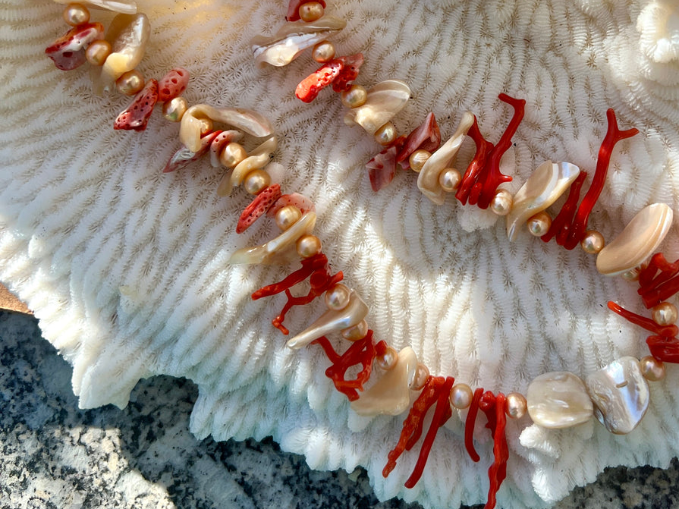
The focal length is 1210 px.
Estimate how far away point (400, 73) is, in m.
0.318
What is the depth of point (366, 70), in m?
0.319
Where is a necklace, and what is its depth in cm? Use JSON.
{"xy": [374, 117], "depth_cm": 30.7}
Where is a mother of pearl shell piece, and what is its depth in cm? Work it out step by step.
Location: (636, 240)
Endpoints: (598, 272), (669, 208)
Span in the image = √((669 − 598)² + (272 − 208)²) = 96 px
Physical span ≈ 2.4 cm
Distance = focal length × physical span ÷ span in the image = 1210 × 2.4 ÷ 96 = 30.2 cm
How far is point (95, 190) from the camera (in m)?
0.312
